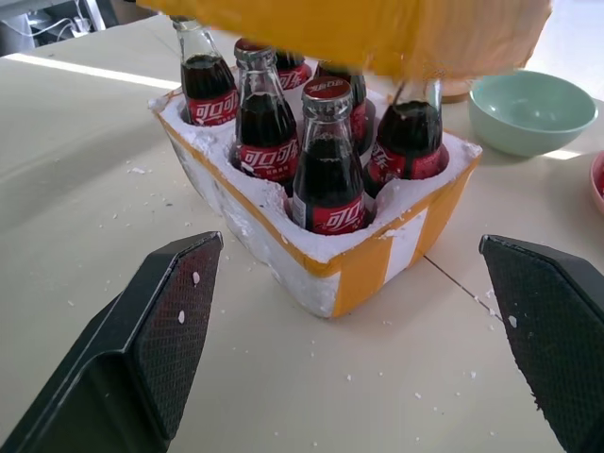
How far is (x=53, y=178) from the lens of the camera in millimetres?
452

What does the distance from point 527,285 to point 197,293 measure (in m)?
0.07

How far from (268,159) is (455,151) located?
14.1 centimetres

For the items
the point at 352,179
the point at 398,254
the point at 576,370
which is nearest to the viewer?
the point at 576,370

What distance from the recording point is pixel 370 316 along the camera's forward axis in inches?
12.28

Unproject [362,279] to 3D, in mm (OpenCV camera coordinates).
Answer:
(46, 39, 269)

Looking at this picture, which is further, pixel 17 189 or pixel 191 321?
pixel 17 189

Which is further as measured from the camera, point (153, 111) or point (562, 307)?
point (153, 111)

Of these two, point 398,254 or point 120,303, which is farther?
point 398,254

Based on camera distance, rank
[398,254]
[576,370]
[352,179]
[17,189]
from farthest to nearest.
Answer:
[17,189]
[398,254]
[352,179]
[576,370]

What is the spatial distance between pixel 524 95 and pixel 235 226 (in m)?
0.40

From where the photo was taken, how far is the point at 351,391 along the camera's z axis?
0.902 feet

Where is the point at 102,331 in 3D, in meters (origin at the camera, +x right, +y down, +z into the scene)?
(-0.032, 0.017, 0.060)

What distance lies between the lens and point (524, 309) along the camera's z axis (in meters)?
0.08

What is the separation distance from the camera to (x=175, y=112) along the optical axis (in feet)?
1.10

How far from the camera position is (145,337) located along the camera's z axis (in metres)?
0.06

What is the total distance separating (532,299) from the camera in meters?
0.08

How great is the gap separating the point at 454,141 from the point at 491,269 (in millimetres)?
214

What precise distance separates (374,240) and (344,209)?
2.7cm

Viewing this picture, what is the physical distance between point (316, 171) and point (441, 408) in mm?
192

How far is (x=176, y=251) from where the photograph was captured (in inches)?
3.19

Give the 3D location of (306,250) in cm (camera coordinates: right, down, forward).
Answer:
(0.5, 1.5, 22.9)

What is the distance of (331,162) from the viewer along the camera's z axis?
21.7 centimetres
